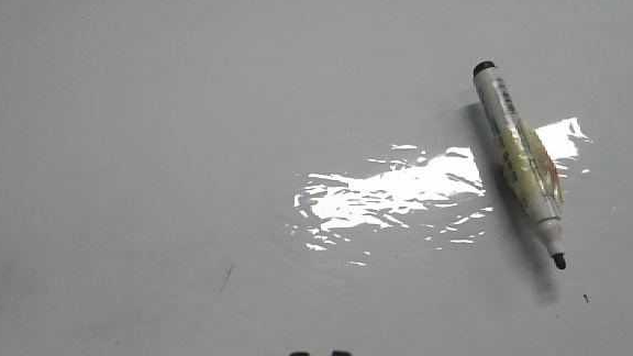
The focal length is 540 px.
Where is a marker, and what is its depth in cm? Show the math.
Position in the image: (530, 170)
Edges: (504, 175), (546, 152)
Apparent span = √((546 − 504)² + (175 − 152)²) = 48 px
Actual span ≈ 2.8 cm
Distance = focal length × actual span / apparent span = 540 × 2.8 / 48 = 31.5 cm
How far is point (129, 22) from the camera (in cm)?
40.1
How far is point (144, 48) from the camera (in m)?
0.389
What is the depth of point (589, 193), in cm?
30.8
